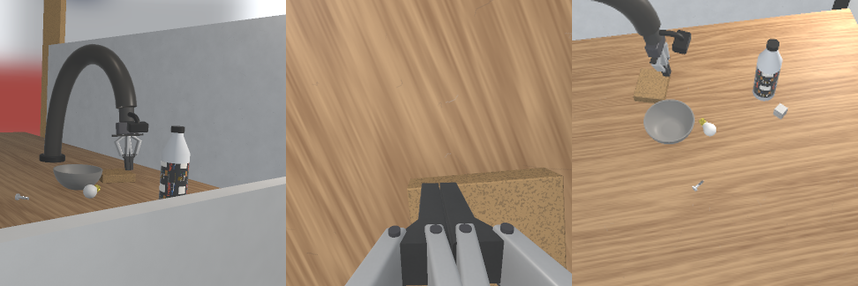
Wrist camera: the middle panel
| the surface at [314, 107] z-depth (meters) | 0.149 |
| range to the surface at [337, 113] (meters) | 0.149 |
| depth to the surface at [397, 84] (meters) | 0.146 |
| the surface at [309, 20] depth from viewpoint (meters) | 0.141 |
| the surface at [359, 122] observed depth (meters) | 0.149 |
